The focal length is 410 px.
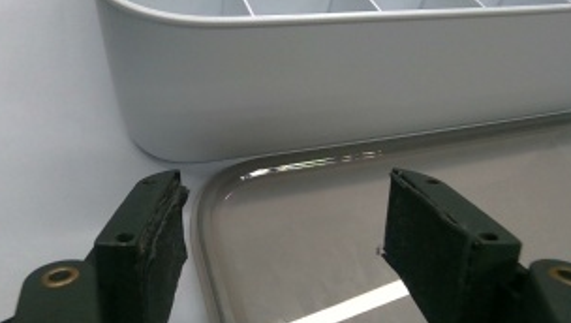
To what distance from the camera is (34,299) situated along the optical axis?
5.6cm

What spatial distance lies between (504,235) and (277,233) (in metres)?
0.10

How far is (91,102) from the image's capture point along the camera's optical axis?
0.644 feet

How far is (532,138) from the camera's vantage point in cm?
24.7

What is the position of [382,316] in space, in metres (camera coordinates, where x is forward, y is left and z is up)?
(0.156, -0.036, -0.059)

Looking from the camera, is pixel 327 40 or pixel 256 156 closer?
pixel 327 40

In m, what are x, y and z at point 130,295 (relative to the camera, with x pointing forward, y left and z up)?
(0.067, 0.027, -0.023)

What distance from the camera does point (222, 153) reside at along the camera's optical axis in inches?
7.11

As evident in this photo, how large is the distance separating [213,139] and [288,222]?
0.05 meters

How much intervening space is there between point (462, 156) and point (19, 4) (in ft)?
0.89

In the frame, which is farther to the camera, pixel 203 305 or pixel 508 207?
pixel 508 207

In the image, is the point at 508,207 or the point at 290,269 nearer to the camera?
the point at 290,269

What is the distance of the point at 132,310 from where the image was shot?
67mm

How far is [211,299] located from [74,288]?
9.1cm

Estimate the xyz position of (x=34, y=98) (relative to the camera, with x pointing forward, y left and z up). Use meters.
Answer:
(0.191, 0.124, 0.031)

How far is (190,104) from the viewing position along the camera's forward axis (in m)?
0.15

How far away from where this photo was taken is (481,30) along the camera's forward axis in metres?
0.17

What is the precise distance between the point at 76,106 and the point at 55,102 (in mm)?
11

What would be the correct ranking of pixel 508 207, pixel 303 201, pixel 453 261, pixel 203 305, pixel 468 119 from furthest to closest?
pixel 468 119, pixel 508 207, pixel 303 201, pixel 203 305, pixel 453 261

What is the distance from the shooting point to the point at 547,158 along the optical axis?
0.24m

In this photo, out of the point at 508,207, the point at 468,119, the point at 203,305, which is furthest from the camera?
the point at 468,119

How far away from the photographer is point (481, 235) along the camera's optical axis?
7.6cm
